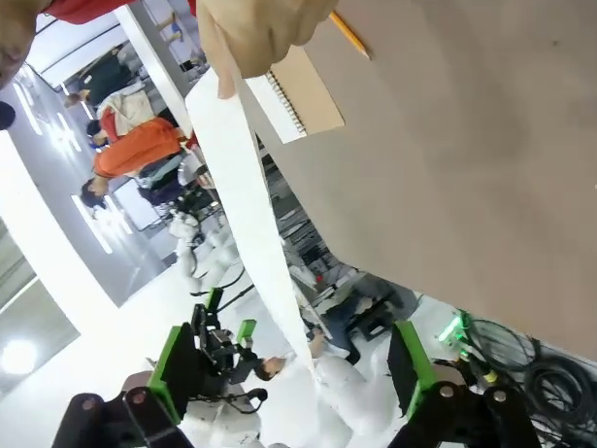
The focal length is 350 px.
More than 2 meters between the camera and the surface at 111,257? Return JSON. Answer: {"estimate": true}
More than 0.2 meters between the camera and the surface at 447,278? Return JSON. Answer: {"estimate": true}
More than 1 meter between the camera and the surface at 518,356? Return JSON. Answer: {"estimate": false}
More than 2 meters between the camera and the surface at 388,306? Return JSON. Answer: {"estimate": true}
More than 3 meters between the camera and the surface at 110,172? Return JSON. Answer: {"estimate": false}
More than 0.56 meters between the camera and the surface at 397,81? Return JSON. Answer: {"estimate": false}
